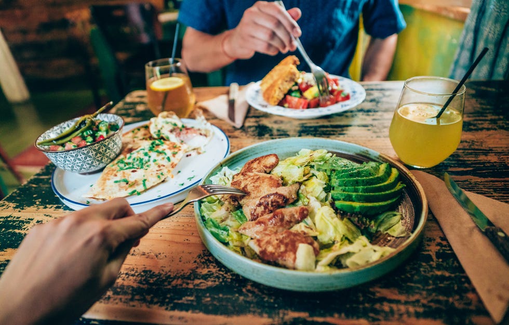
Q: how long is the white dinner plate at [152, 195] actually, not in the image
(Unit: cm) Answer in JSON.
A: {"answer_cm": 24.3}
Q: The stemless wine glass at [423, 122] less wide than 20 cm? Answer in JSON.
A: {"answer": true}
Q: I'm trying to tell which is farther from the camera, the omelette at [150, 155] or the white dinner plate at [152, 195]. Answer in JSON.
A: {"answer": "omelette"}
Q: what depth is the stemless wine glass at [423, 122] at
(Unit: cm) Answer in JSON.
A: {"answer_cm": 42.1}
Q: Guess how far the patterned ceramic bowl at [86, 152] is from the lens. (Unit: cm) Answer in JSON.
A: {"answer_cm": 45.1}
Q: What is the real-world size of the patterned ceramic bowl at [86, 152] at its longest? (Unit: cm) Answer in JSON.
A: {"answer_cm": 12.2}
